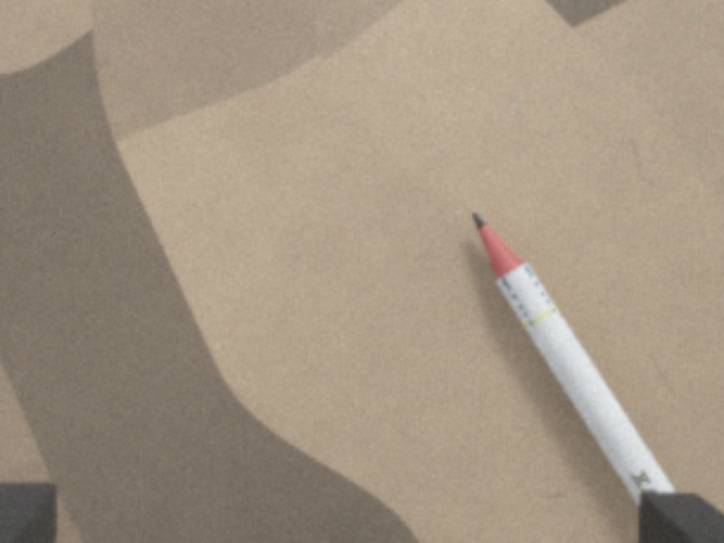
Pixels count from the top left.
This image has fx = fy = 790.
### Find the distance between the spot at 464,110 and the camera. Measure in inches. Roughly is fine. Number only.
7

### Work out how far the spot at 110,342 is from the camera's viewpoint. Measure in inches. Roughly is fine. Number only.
7

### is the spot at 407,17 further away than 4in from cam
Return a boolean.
true

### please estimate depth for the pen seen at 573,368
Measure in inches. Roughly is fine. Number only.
7

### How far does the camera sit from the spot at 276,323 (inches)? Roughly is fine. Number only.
7

